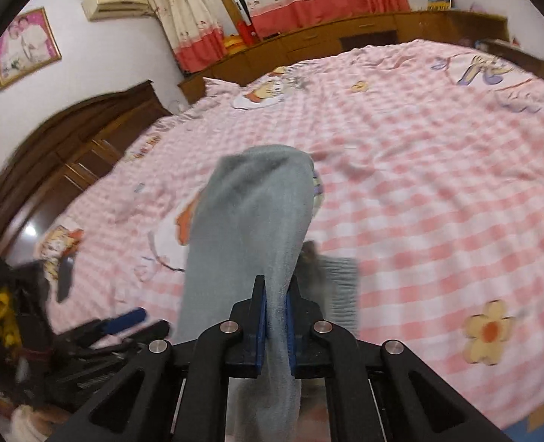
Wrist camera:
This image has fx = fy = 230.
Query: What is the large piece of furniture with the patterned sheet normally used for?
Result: Sleeping or resting
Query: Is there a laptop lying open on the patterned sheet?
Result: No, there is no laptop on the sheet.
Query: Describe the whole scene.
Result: A gripper with black fingers is in front of a bed covered with a pink and white patterned sheet decorated with flowers. A grey-green piece of fabric is bunched up at the gripper, in the middle of the view. A brown wooden headboard and some red and white fabric can be seen at the back.
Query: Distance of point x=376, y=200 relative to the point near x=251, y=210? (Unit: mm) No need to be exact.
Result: 164 mm
